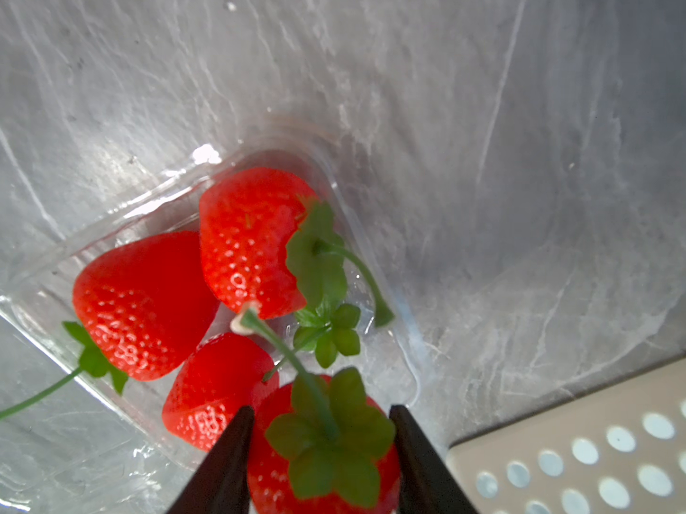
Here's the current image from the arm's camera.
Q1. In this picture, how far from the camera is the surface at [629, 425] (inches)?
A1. 5.9 in.

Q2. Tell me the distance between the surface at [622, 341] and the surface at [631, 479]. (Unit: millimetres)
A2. Somewhere around 51 mm.

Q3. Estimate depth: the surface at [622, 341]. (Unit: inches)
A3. It's about 6.1 in away.

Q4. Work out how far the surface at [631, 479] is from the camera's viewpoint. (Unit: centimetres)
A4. About 13.8 cm from the camera.

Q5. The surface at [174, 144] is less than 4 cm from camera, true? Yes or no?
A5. no

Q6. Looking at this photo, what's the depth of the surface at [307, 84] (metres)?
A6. I'd estimate 0.092 m.

